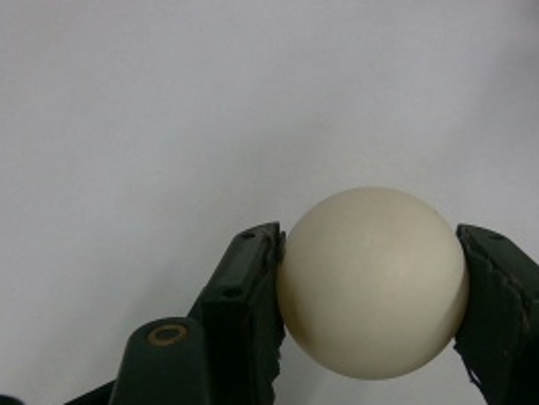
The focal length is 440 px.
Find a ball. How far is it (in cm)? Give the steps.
Location: (372, 271)
Edge pixels: (305, 215), (440, 351)
Apparent size = sqrt((440 - 305)**2 + (351 - 215)**2) = 192 px
Actual size ~ 3.4 cm
Distance = focal length * actual size / apparent size = 440 * 3.4 / 192 = 7.8 cm
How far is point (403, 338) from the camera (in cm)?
7.2
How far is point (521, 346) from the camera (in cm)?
6.5
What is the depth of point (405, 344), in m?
0.073
